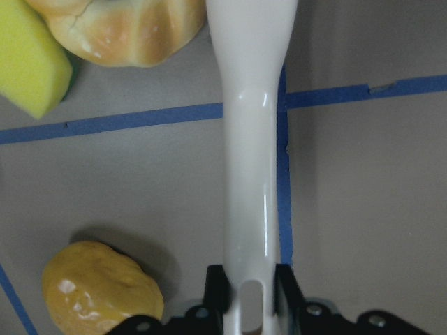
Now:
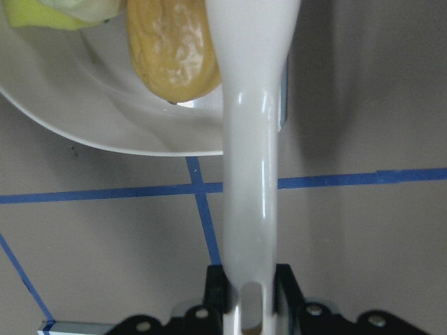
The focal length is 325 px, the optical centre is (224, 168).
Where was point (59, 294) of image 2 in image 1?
out of view
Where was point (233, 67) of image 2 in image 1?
moved
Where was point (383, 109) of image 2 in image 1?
hidden
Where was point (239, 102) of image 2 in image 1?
moved
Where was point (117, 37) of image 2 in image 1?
out of view
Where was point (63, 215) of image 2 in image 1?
out of view
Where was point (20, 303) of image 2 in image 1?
out of view
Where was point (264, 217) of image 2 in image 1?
moved
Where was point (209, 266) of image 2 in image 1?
on the gripper
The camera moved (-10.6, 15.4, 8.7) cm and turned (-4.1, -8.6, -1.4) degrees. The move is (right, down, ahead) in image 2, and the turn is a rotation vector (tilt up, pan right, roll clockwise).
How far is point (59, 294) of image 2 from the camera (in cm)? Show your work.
Same point in image 1: out of view, so can't triangulate
Estimated depth: about 37.5 cm
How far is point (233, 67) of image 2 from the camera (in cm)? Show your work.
Same point in image 1: it moved, so can't triangulate
Estimated depth: about 12.9 cm
